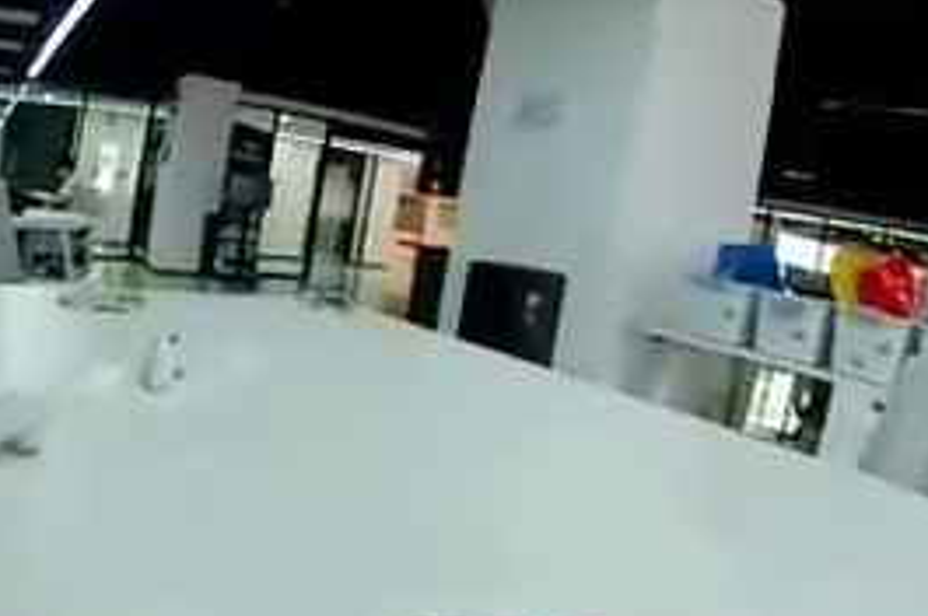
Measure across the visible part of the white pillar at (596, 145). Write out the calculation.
True span ≈ 143.2 cm
Endpoints: (472, 121), (758, 177)
Span in pixels = √((758 − 472)² + (177 − 121)²) = 291 px
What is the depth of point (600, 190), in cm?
298.4
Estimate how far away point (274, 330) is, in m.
1.349
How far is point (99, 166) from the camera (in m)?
5.828
